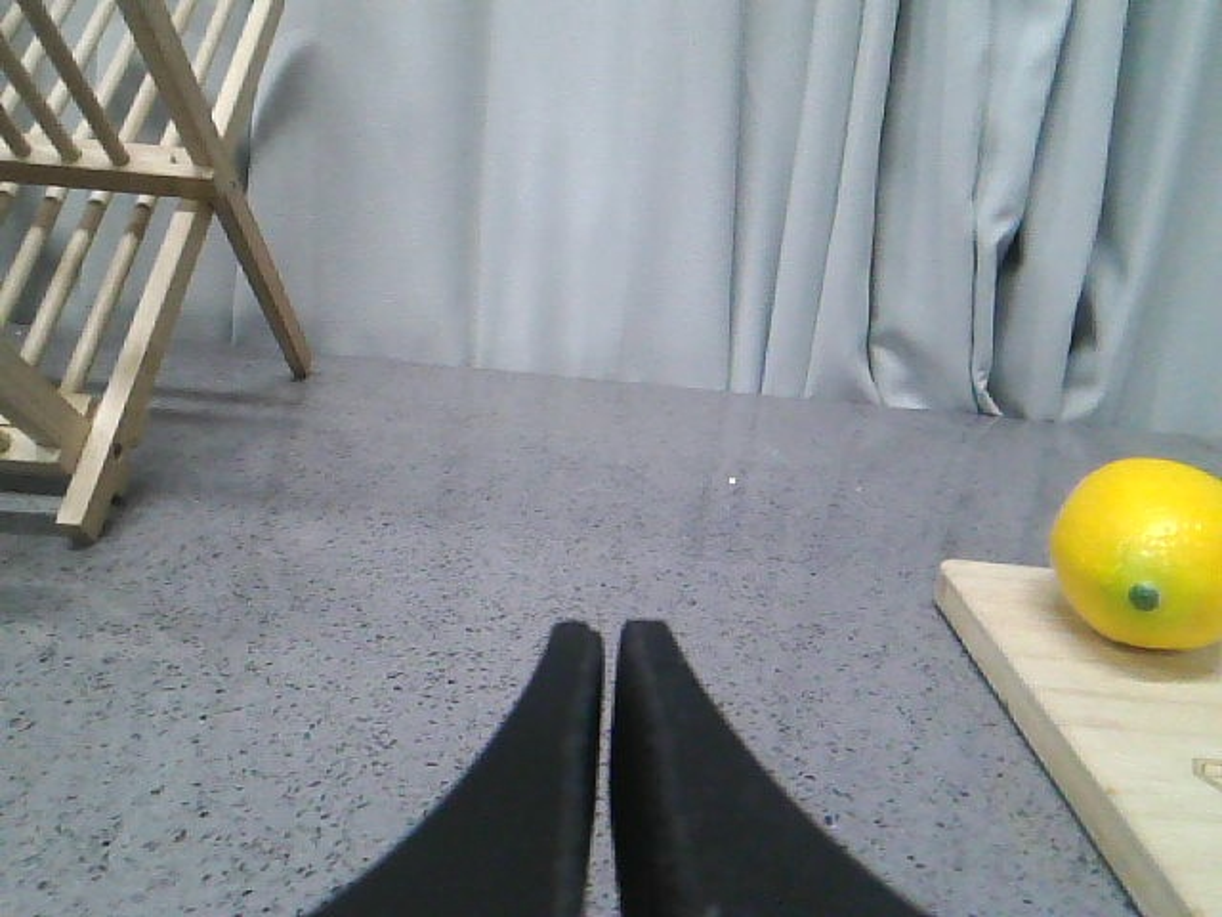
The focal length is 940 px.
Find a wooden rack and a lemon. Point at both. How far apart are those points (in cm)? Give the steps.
Wooden rack: at (83, 100), depth ~ 40.6 cm
Lemon: at (1135, 543), depth ~ 31.1 cm
Offset in the image plane ~ 43.5 cm
Depth offset = 40.6 - 31.1 = 9.5 cm
Total distance = sqrt(offset in the image plane**2 + depth offset**2) = sqrt(43.5**2 + 9.5**2) = 44.5 cm
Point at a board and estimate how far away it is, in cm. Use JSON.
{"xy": [1121, 721], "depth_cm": 29.4}
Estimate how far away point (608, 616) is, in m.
0.36
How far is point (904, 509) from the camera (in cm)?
50.7
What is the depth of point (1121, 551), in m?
0.31
